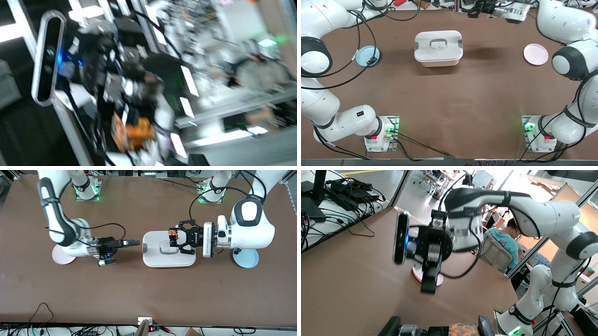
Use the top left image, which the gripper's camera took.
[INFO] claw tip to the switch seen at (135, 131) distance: 8 inches
